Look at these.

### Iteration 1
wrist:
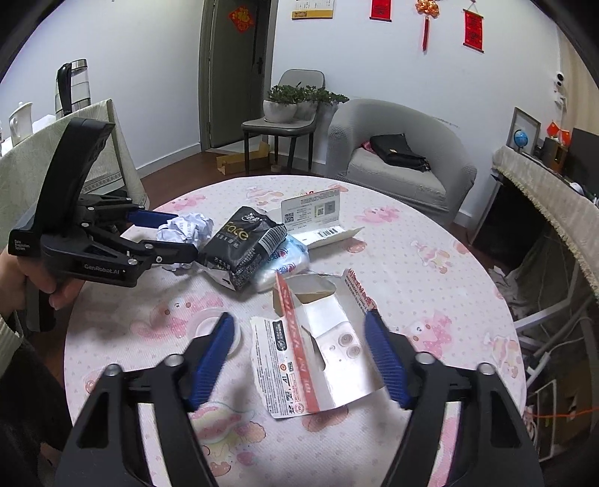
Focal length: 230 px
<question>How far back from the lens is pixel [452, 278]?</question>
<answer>8.7 inches</answer>
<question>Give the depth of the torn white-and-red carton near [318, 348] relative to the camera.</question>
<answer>5.1 inches</answer>
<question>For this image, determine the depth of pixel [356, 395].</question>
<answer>4.3 inches</answer>
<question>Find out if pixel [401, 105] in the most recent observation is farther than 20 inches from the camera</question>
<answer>Yes</answer>

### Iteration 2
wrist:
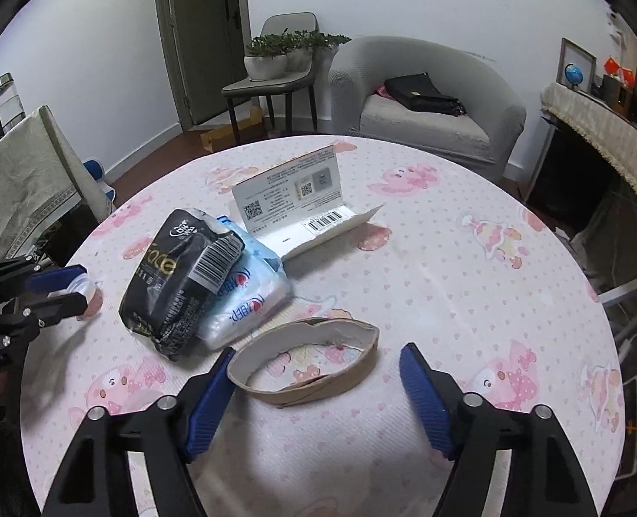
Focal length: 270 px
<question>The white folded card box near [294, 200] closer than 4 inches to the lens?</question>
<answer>No</answer>
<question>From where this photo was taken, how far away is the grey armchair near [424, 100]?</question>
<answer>33.8 inches</answer>
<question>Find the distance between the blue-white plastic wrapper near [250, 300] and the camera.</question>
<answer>5.0 inches</answer>
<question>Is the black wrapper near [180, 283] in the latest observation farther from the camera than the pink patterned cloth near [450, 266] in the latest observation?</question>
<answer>No</answer>
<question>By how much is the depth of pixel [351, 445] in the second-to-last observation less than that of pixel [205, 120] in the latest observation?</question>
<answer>78.8 inches</answer>
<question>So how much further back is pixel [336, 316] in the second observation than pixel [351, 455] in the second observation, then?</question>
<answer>1.9 inches</answer>
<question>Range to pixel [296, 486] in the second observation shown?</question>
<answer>3.2 inches</answer>
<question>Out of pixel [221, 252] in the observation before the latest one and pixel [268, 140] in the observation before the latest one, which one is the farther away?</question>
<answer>Pixel [268, 140] in the observation before the latest one</answer>
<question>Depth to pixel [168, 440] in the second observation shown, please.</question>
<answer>2.0 inches</answer>
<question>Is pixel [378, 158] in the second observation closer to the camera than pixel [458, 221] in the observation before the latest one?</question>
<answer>Yes</answer>
